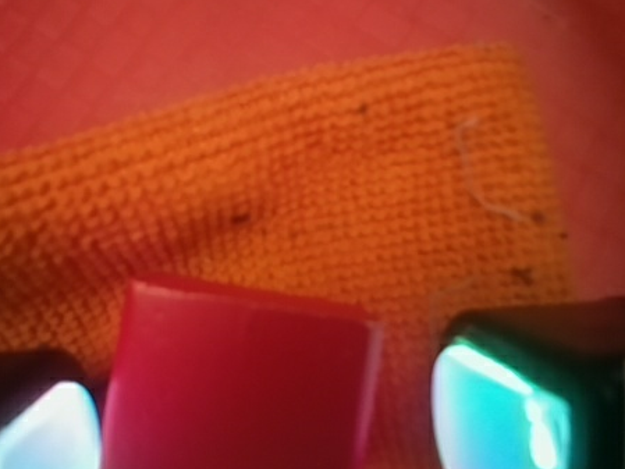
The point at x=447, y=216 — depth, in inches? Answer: 3.1 in
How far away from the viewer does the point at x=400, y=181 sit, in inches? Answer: 3.1 in
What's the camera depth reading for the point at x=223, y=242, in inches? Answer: 3.0 in
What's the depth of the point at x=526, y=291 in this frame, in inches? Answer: 3.1 in
